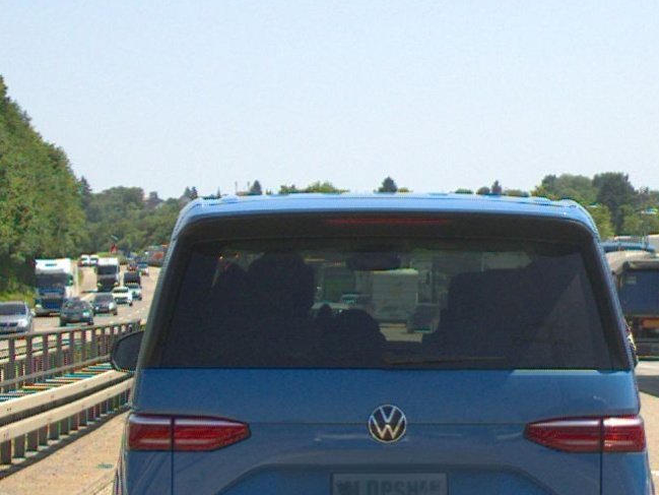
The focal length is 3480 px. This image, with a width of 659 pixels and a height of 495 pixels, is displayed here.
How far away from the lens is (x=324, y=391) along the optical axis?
11355 mm

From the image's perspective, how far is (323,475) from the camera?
448 inches

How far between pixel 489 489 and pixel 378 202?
106 cm

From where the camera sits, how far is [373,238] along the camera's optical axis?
37.6ft

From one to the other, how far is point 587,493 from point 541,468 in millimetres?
174

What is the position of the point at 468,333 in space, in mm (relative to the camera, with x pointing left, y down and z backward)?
(-458, 282, -11450)

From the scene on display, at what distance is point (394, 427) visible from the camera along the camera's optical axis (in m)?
11.3

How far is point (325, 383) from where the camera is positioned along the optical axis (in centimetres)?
1136

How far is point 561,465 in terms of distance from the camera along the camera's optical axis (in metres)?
11.4

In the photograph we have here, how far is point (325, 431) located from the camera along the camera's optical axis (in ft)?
37.3

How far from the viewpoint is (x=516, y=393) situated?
37.3 feet

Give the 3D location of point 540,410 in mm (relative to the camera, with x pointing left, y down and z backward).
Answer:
(-692, 529, -11381)

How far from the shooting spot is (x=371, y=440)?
446 inches

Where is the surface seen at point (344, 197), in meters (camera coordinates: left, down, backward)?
(-0.05, -0.17, -11.99)
